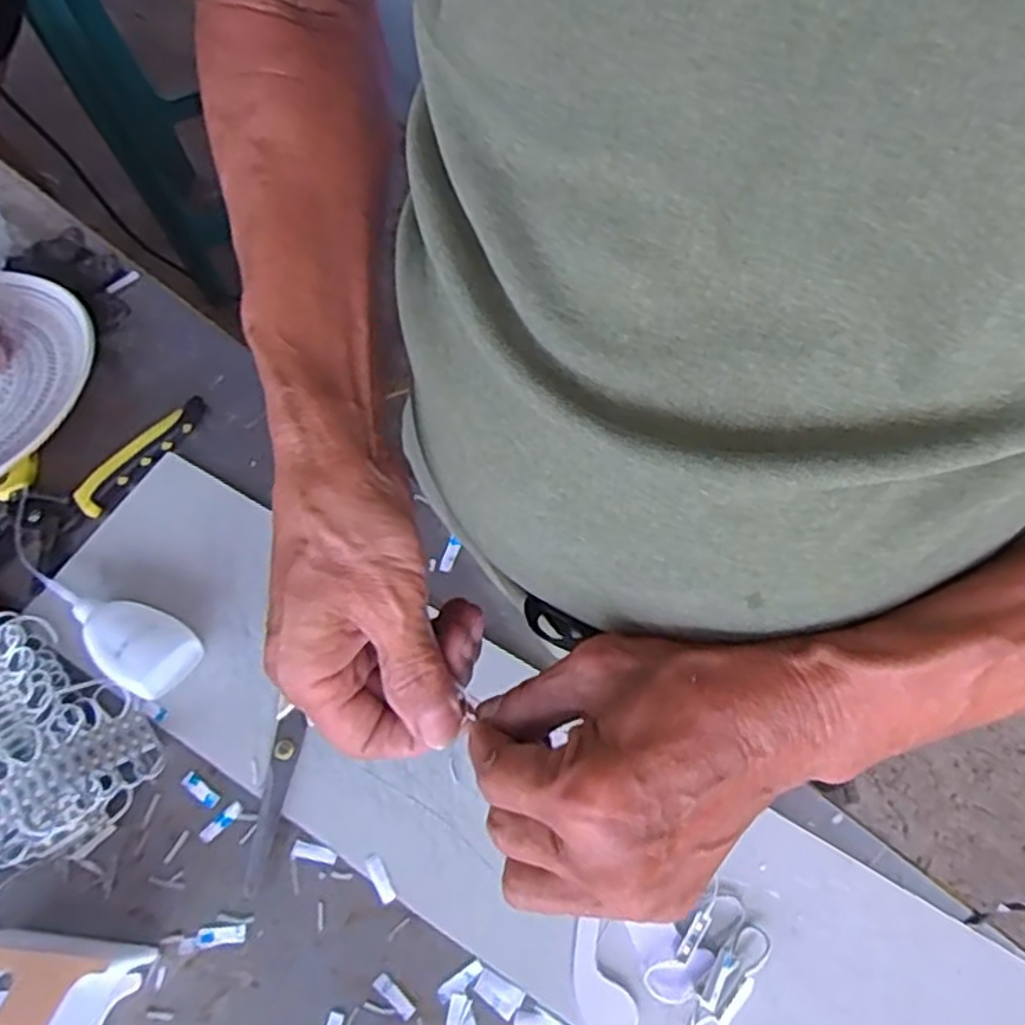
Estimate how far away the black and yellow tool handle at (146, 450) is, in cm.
52.5
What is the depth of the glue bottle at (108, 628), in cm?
47.7
